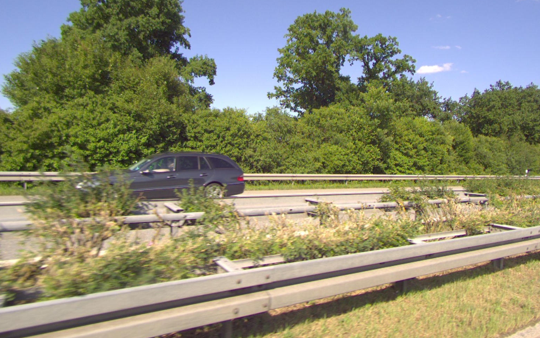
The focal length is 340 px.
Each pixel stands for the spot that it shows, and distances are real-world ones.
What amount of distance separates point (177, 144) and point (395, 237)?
15653 mm

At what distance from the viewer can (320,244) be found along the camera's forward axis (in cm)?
286

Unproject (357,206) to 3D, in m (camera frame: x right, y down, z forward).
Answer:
(1.21, 0.50, 4.81)

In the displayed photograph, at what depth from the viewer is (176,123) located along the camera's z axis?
1790cm

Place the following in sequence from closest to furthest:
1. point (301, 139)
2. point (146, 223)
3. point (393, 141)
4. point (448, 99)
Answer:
point (146, 223) → point (301, 139) → point (393, 141) → point (448, 99)

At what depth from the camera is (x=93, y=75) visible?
717 inches

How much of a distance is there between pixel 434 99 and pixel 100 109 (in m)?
46.4

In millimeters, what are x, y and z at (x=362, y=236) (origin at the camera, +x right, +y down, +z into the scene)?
(813, 575, 3056)

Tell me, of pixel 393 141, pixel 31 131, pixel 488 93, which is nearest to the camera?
pixel 31 131

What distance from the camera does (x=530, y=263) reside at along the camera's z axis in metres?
4.79

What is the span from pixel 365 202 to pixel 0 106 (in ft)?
56.9

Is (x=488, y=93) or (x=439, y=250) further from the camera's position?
(x=488, y=93)

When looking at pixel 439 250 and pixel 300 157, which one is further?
pixel 300 157

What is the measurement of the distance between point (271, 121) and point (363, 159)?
7865 millimetres

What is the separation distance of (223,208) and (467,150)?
3512 centimetres

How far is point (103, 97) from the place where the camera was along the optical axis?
17.2m

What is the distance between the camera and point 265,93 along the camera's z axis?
55028mm

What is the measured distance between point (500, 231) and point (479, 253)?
534 mm

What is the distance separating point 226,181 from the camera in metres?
10.2

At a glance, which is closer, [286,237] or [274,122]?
[286,237]

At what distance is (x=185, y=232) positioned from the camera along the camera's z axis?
297 centimetres

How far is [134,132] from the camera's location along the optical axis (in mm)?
16037

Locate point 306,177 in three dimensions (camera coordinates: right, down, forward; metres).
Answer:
(1.24, 0.28, 11.85)
